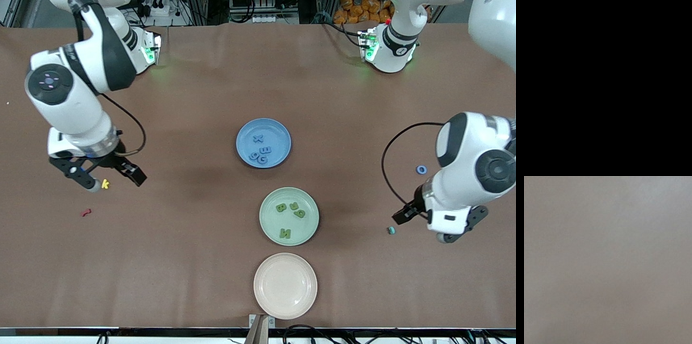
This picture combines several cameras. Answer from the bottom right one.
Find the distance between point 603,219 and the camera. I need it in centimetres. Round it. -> around 44 centimetres
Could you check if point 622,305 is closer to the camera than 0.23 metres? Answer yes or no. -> no
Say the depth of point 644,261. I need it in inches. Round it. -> around 17 inches
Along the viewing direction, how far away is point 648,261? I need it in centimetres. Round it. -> around 44 centimetres
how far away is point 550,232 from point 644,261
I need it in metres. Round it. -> around 0.14 metres
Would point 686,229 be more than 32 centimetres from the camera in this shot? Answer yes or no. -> yes
